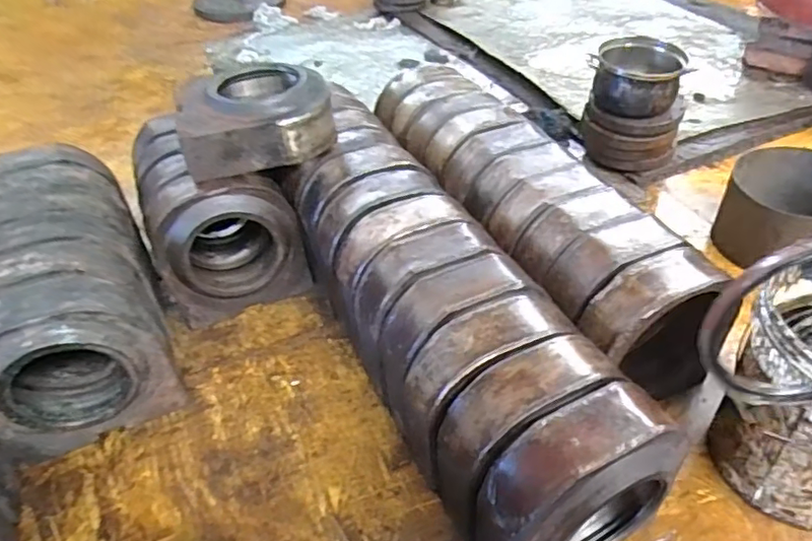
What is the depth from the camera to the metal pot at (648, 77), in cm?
157.9
